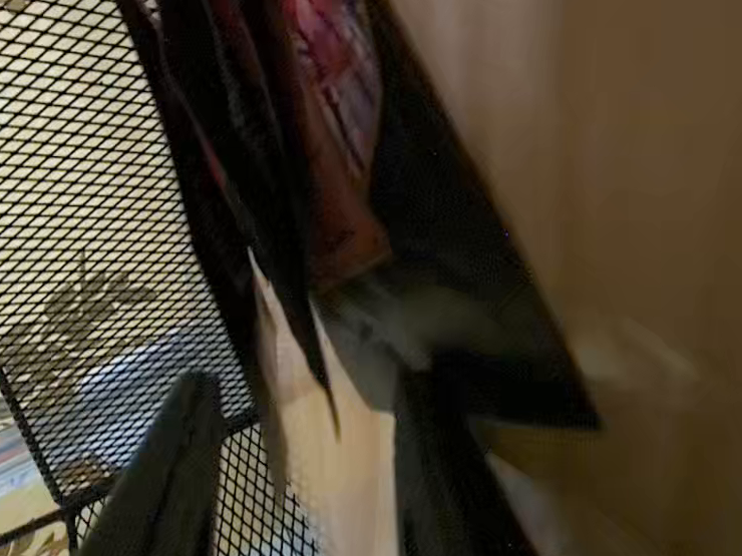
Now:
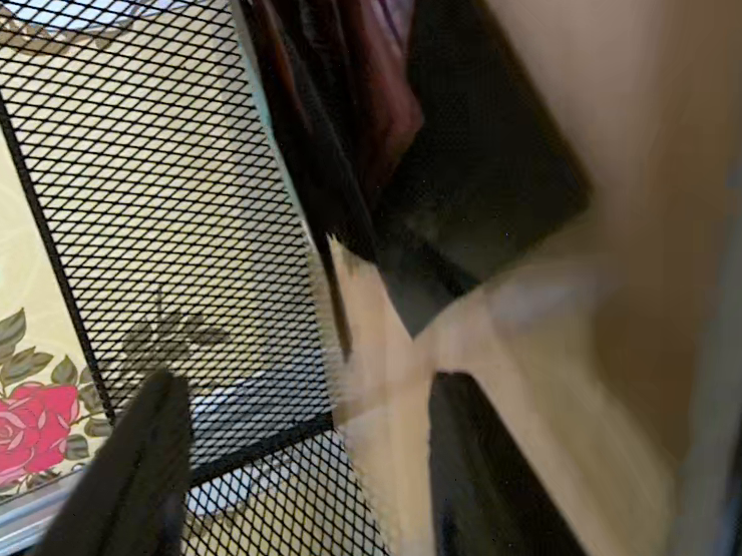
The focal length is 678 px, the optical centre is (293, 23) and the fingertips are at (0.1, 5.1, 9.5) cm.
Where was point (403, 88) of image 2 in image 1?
[362, 207]
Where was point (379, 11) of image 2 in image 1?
[330, 118]
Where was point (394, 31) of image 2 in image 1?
[351, 148]
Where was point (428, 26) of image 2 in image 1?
[396, 159]
